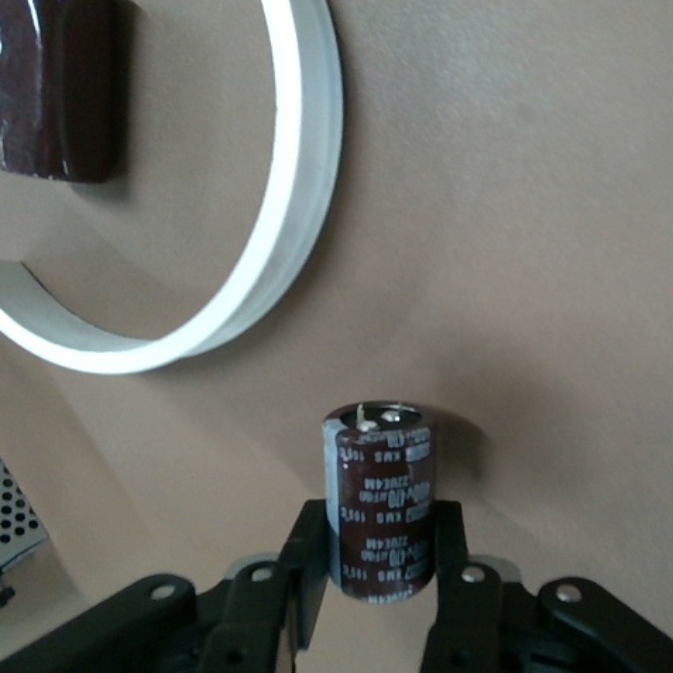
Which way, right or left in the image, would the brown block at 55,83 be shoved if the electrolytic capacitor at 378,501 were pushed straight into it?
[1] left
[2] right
1
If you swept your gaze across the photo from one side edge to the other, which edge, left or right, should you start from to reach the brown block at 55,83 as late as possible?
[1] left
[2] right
2
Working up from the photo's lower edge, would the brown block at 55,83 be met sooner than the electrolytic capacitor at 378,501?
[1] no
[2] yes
1
